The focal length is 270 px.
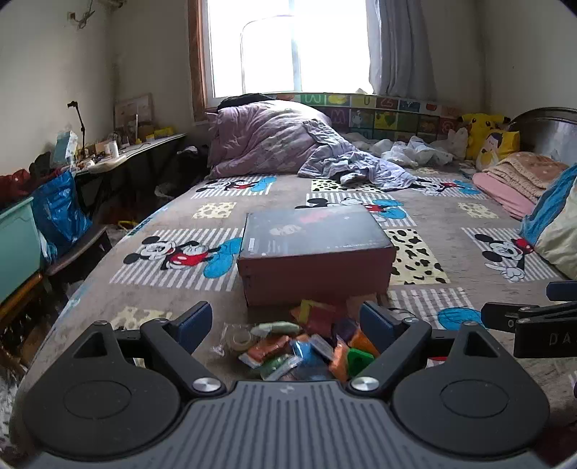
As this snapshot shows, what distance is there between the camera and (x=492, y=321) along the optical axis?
0.138 meters

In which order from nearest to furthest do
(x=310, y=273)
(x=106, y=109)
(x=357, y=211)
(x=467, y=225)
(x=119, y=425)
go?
(x=119, y=425) → (x=310, y=273) → (x=357, y=211) → (x=467, y=225) → (x=106, y=109)

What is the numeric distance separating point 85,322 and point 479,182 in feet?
5.133

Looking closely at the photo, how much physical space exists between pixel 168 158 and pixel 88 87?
0.908m

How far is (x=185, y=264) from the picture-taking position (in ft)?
2.069

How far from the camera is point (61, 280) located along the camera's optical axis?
2.779ft

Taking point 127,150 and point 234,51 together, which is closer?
point 127,150

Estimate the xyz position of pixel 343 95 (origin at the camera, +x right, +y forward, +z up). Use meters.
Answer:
(0.378, 1.582, 0.963)

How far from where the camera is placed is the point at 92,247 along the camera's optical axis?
1.063 meters

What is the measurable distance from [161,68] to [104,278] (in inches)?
70.62

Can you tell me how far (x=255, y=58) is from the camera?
1592mm

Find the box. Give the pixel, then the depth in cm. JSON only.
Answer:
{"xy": [317, 253], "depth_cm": 45.1}

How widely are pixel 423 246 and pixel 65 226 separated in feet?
4.512

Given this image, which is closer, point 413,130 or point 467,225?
point 467,225

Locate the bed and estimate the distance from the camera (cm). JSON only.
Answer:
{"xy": [451, 217], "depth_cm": 79.2}

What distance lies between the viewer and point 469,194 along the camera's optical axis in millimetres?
987

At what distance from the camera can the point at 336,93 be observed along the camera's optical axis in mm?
1581

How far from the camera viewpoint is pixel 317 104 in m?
1.640

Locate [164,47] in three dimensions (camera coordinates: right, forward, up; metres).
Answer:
(-0.928, 1.505, 1.467)
